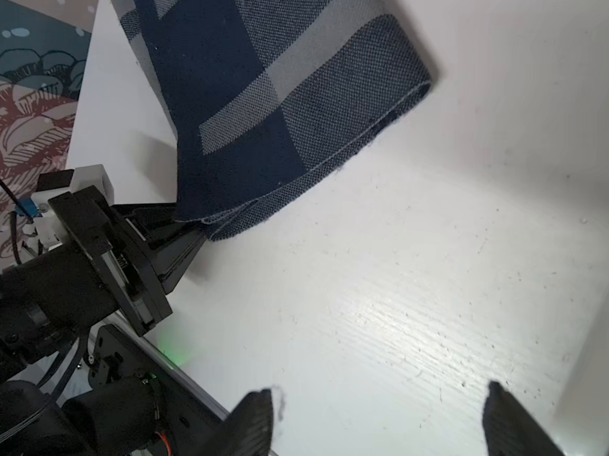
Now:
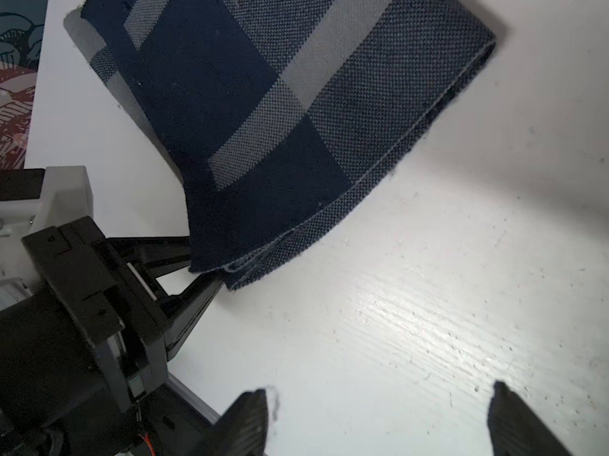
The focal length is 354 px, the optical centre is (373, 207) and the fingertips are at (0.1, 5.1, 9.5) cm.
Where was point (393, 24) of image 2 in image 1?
[355, 50]
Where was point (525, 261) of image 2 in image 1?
[503, 266]
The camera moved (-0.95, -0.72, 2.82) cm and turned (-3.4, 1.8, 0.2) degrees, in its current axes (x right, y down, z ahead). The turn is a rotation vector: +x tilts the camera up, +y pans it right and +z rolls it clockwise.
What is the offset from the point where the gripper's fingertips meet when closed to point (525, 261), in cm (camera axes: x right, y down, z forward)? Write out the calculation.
Match in image 1: (503, 266)
Lens distortion: small
Corrected for the turn = (503, 266) rotated by (3.4, -1.8, -0.2) degrees = (490, 244)
Disparity in x = 490 - 525 = -35 px
Pixels from centre = 490 - 373 = 117 px
Depth = (focal length * move right - pixels from centre * move ahead) / disparity = (354 * (-0.95) - 117 * 2.82) / (-35) = (-336.3 - 329.94) / (-35) = -666.24 / (-35) = 19.0 cm
Right of the camera ≈ 8.2 cm
Down from the camera ≈ 2.7 cm
From the fingertips = (right, down, depth) - fingertips = (8.2, 2.7, 19.0) - (0.1, 5.1, 9.5) = (8.1, -2.4, 9.5) cm
Would closing now pinch that exact spot? no
